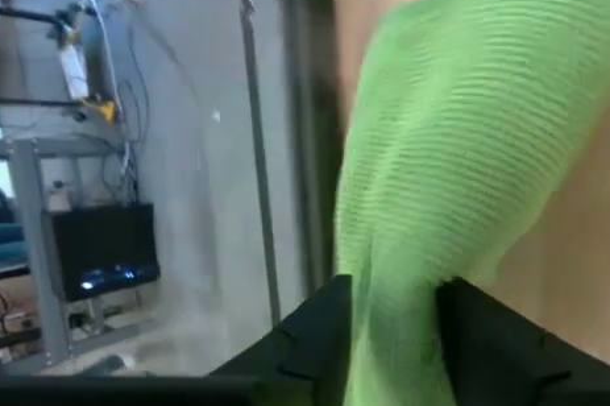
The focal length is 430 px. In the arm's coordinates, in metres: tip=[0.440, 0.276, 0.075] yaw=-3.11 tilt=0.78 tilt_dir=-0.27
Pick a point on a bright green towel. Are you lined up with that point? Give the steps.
Bright green towel: pixel (390, 343)
Going straight down, the gripper lands at: (400, 296)
Gap right in the image ≈ 0.007 m, after correcting for the viewing angle (in raw pixels, the point is left of the landing spot)
Gap up in the image ≈ -0.007 m
Image right, in the arm's axes = (cos(yaw), sin(yaw)) = (cos(-3.11), sin(-3.11)) = (-1.000, -0.032)
Image up, in the arm's axes = (-sin(yaw), cos(yaw)) = (0.032, -1.000)
Move = gap right * image right + gap up * image up = 0.007 * (-1.000, -0.032) + (-0.007) * (0.032, -1.000) = (-0.007, 0.007) m
Target = tip + move = (0.440, 0.276) + (-0.007, 0.007) = (0.433, 0.283) m
Length of the move = sqrt((-0.007)^2 + 0.007^2) = 0.010 m
Lined up (within 0.02 m)? 0.010 < 0.02, so yes
